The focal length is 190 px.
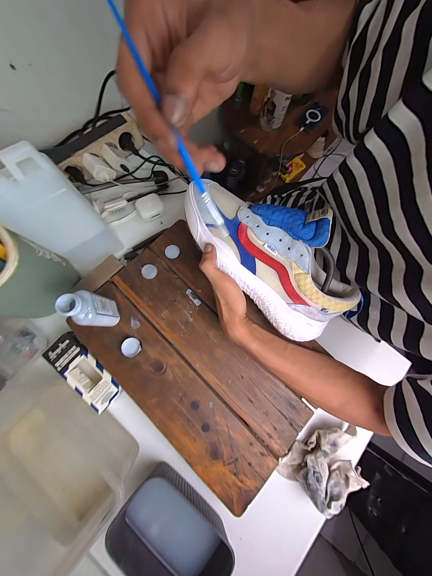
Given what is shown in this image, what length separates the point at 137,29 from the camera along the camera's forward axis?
117 millimetres

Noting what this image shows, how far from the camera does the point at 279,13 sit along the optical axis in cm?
17.5

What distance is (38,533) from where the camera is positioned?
0.851 ft

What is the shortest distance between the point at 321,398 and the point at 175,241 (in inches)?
13.69

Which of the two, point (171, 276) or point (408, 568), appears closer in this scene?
point (171, 276)

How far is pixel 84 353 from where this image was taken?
1.054 ft

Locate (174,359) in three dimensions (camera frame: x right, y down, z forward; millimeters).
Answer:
(-71, 121, 317)

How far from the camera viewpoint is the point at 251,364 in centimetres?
32.5

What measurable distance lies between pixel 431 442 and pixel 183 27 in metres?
0.423

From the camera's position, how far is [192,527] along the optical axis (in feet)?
0.997

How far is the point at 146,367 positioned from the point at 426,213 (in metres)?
0.404

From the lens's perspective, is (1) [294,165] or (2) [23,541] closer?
(2) [23,541]

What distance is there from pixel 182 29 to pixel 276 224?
0.586 feet

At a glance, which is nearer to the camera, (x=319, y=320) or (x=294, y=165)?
(x=319, y=320)

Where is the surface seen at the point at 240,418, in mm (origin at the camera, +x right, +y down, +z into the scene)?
(41, 214, 307)

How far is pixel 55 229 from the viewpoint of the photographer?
263 millimetres

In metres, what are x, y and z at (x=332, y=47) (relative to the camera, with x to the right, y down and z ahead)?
(0.147, -0.303, 0.235)

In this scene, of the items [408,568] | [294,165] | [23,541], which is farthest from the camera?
[294,165]

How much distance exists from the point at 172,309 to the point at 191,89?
0.279 meters

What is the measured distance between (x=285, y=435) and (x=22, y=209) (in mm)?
485

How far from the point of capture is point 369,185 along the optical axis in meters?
0.238

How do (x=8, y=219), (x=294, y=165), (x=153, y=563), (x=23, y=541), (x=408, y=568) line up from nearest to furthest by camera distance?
1. (x=8, y=219)
2. (x=23, y=541)
3. (x=153, y=563)
4. (x=408, y=568)
5. (x=294, y=165)

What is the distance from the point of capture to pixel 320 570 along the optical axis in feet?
2.504
